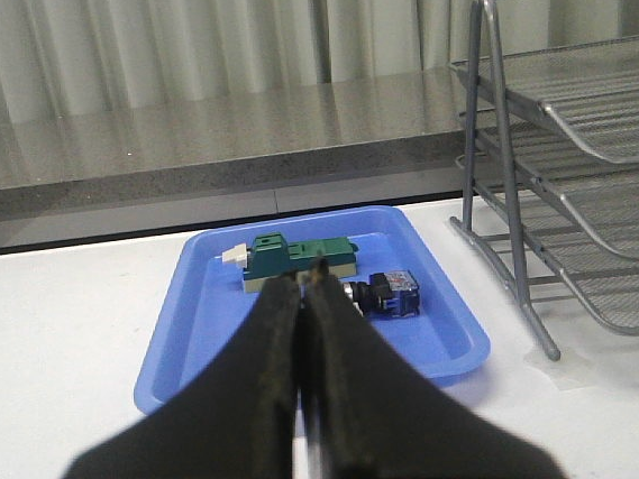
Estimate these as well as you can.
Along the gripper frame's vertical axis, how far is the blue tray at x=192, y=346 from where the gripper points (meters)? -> down by 0.230 m
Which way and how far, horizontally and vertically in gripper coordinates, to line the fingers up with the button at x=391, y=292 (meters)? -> right by 0.085 m, down by 0.183 m
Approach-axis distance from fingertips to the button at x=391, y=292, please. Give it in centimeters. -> ~32.1 cm
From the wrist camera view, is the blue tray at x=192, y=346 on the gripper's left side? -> yep
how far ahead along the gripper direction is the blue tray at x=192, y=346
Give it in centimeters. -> ~31.2 cm
